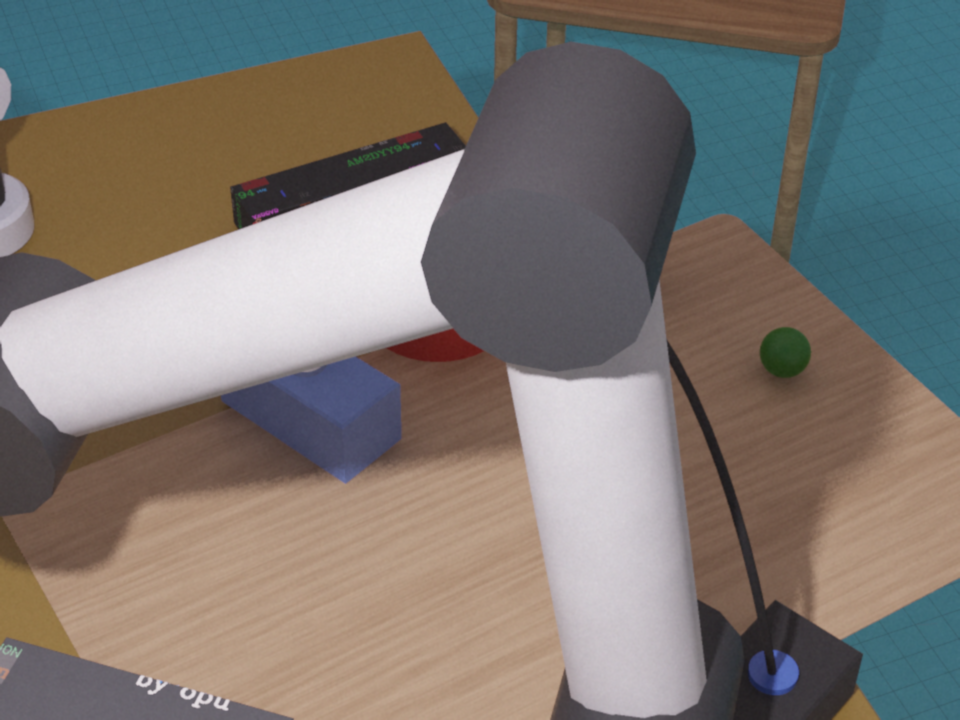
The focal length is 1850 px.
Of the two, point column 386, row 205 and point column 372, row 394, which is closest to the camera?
point column 386, row 205
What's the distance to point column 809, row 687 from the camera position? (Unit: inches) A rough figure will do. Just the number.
43
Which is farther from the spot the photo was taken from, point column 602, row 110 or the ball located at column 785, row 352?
ball located at column 785, row 352
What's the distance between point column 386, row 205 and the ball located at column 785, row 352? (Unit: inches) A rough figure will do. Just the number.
24
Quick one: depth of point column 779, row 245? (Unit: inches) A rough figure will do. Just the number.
96
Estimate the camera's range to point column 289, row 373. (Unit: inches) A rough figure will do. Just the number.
33
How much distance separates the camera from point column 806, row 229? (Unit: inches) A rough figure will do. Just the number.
105
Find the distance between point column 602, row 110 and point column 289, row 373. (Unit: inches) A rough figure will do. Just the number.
8
